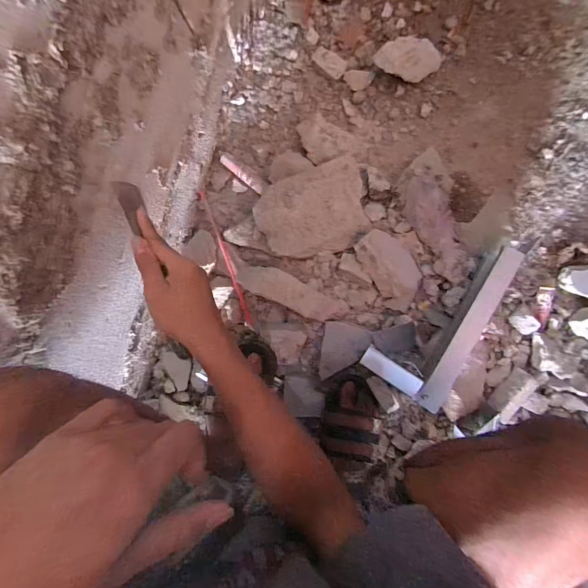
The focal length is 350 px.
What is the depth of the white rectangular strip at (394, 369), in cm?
57.6
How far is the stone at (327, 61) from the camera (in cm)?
63.1
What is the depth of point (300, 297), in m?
0.58
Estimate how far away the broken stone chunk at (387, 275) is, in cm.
61.3
